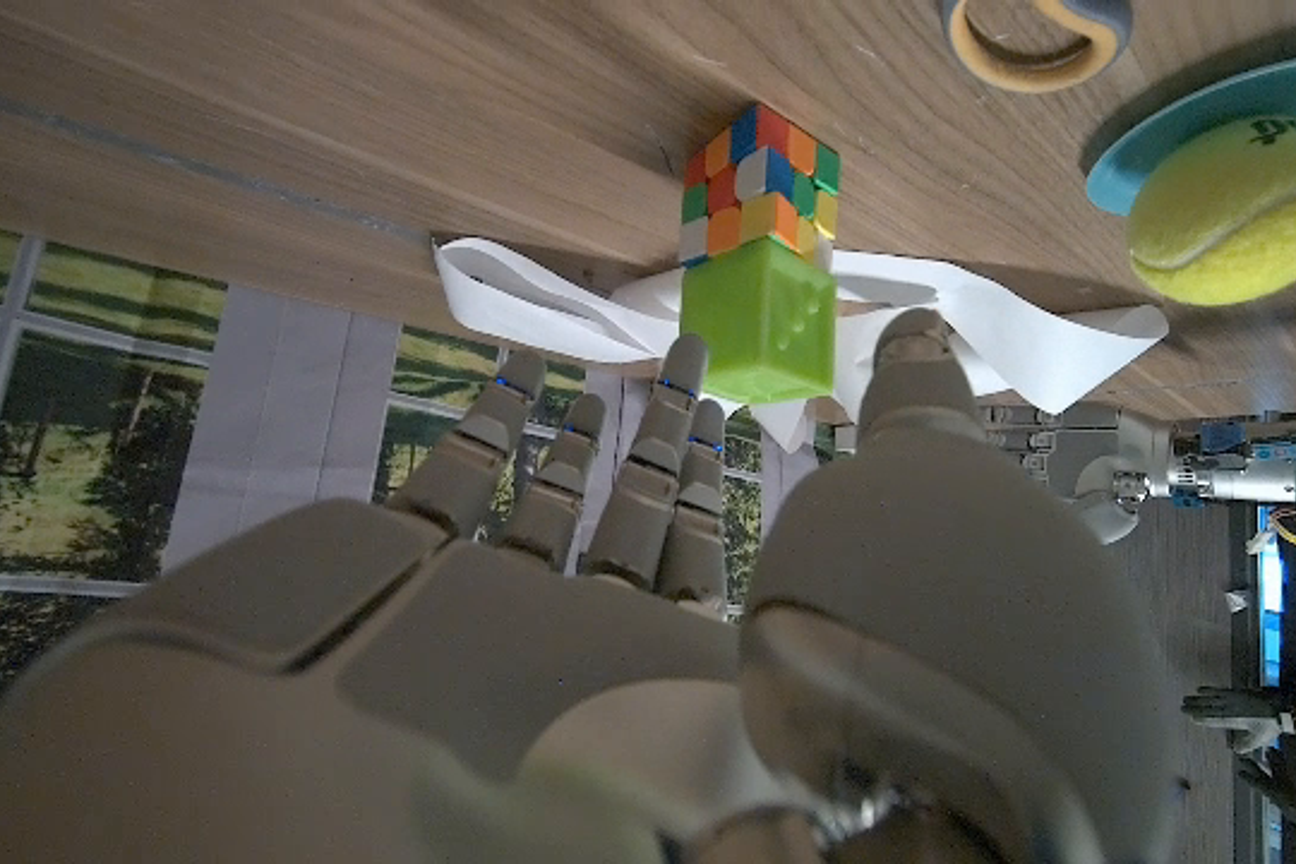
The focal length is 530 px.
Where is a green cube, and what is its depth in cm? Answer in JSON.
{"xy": [757, 301], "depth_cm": 22.8}
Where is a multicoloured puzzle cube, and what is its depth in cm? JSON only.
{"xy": [762, 178], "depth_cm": 22.9}
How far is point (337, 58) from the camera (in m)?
0.226
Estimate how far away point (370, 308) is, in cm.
56.0
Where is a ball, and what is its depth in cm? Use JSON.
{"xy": [1246, 200], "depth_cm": 19.8}
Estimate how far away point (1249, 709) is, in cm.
150.1
